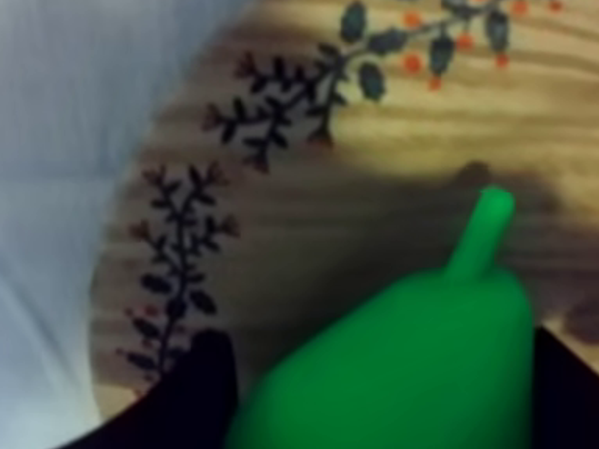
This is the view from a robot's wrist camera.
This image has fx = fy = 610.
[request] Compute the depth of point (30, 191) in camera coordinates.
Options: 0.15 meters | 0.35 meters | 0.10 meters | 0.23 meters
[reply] 0.15 meters
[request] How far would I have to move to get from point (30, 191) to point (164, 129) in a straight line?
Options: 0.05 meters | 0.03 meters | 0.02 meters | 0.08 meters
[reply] 0.05 meters
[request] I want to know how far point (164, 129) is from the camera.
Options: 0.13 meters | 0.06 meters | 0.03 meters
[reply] 0.13 meters
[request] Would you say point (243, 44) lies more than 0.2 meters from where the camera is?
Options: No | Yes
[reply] No
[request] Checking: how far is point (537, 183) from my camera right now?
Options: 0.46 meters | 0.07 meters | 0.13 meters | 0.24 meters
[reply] 0.13 meters
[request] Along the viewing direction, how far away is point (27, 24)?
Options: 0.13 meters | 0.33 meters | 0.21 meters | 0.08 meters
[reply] 0.13 meters
